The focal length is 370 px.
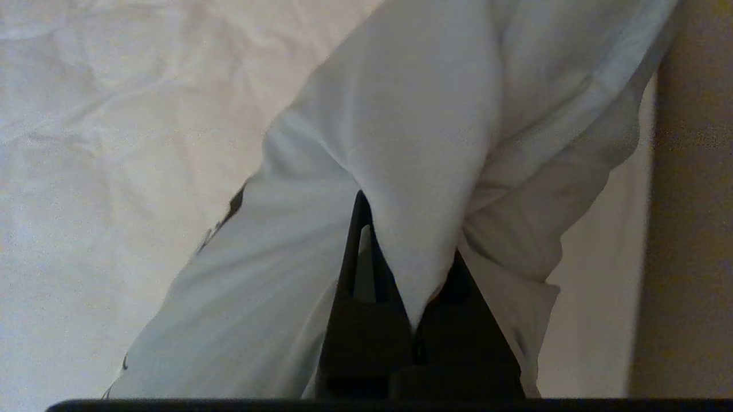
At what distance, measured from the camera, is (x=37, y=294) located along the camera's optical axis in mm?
397

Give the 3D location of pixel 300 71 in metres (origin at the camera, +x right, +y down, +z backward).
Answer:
(-0.092, -0.190, -0.510)

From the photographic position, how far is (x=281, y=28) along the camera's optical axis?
547mm

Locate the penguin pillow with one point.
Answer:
(401, 114)

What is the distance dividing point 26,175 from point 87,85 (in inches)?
5.86

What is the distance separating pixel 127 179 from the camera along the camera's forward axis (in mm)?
449

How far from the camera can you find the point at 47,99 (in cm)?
51.0

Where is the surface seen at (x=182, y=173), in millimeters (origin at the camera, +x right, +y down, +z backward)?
(-225, -43, -450)

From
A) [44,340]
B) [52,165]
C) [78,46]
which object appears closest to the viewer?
[44,340]

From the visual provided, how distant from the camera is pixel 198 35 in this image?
0.549m

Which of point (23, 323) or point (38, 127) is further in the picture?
point (38, 127)

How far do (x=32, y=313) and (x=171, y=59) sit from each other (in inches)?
14.32

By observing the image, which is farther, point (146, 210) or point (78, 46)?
point (78, 46)

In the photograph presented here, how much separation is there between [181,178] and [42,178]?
0.580 feet

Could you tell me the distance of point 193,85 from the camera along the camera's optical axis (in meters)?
0.508

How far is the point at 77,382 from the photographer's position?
0.366 m

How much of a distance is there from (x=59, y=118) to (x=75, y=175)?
0.105 meters

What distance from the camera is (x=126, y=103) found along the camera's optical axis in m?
0.500
